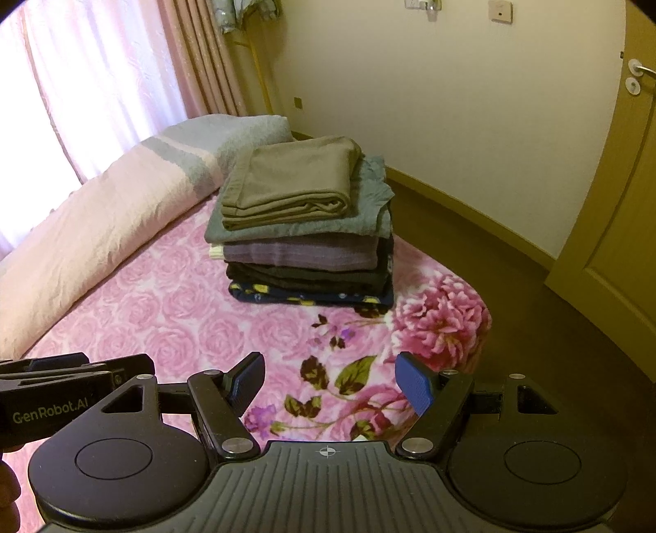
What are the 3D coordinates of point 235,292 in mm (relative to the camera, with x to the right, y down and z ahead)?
(-180, 16, 567)

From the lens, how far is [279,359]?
0.491 meters

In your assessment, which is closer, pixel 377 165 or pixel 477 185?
pixel 377 165

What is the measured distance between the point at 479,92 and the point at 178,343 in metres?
1.287

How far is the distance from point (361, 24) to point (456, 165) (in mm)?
839

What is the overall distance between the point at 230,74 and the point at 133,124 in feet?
2.159

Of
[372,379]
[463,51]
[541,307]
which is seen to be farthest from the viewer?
[541,307]

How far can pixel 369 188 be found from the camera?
1.387ft

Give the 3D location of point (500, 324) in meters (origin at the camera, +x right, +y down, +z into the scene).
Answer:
(0.642, 0.150, 1.012)

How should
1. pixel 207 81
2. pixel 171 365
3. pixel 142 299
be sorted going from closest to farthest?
pixel 171 365 → pixel 142 299 → pixel 207 81

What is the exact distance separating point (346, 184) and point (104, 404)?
0.364m

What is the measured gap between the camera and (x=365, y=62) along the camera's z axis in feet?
3.994

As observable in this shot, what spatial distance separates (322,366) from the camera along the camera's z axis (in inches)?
18.54

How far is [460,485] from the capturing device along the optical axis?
0.141ft

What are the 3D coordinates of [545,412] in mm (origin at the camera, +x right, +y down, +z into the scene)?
(59, 35, 63)

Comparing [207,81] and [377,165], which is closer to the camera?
[377,165]

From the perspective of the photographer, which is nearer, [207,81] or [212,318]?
[212,318]

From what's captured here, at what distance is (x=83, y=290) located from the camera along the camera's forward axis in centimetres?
67.3

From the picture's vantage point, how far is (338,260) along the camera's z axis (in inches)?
17.40

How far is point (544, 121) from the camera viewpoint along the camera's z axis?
76.8 centimetres

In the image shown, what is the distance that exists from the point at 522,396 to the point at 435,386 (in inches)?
1.12

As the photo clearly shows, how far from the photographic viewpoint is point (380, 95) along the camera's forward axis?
4.279ft

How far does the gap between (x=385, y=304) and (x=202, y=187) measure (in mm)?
627
